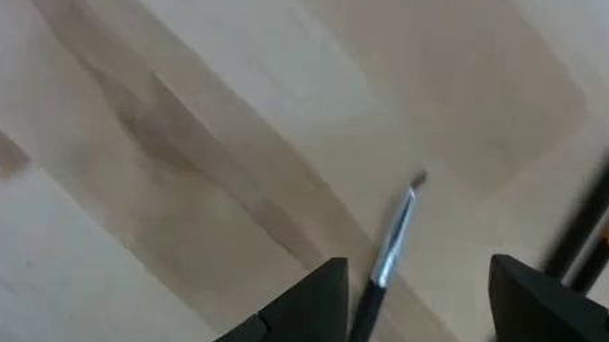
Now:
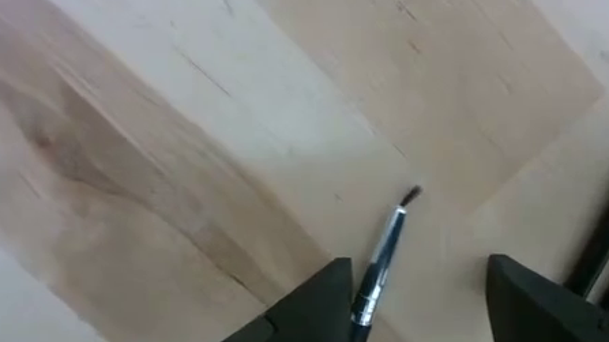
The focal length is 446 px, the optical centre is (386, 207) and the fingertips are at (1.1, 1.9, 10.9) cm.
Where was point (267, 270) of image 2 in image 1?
[312, 239]
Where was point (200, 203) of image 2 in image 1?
[258, 184]
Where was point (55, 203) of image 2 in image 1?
[136, 175]
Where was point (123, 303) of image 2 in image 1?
[188, 260]
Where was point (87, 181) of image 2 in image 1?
[166, 159]
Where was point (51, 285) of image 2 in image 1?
[127, 244]
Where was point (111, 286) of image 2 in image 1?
[179, 246]
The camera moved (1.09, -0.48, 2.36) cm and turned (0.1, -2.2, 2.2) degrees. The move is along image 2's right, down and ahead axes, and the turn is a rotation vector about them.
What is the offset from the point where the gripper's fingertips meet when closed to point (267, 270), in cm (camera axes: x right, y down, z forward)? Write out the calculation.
Match in image 1: (312, 239)
Lens distortion: small
Corrected for the turn = (312, 239) rotated by (-0.1, 2.2, -2.2) degrees = (331, 242)
Shift in x = 331 − 267 = 64 px
Pixels from centre = 331 − 386 = -55 px
Depth = (focal length × move right − pixels from centre × move ahead) / shift = (446 × 1.09 − (-55) × 2.36) / 64 = (486.14 − (-129.8)) / 64 = 615.94 / 64 = 9.6 cm
Right of the camera = (x − centre x) × depth / focal length = (267 − 386) × 9.6 / 446 = -2.6 cm
Down from the camera = (y − centre y) × depth / focal length = (270 − 207) × 9.6 / 446 = 1.4 cm
Offset = (right, down, depth) − fingertips = (-2.6, 1.4, 9.6) − (1.1, 1.9, 10.9) = (-3.7, -0.5, -1.3) cm
Between the fingers? maybe
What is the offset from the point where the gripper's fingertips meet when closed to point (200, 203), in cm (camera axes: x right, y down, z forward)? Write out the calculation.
Match in image 1: (258, 184)
Lens distortion: small
Corrected for the turn = (258, 184) rotated by (-0.1, 2.2, -2.2) degrees = (276, 190)
Shift in x = 276 − 200 = 76 px
Pixels from centre = 276 − 386 = -110 px
Depth = (focal length × move right − pixels from centre × move ahead) / shift = (446 × 1.09 − (-110) × 2.36) / 76 = (486.14 − (-259.6)) / 76 = 745.74 / 76 = 9.8 cm
Right of the camera = (x − centre x) × depth / focal length = (200 − 386) × 9.8 / 446 = -4.1 cm
Down from the camera = (y − centre y) × depth / focal length = (203 − 207) × 9.8 / 446 = -0.1 cm
Offset = (right, down, depth) − fingertips = (-4.1, -0.1, 9.8) − (1.1, 1.9, 10.9) = (-5.2, -2.0, -1.1) cm
Between the fingers? no
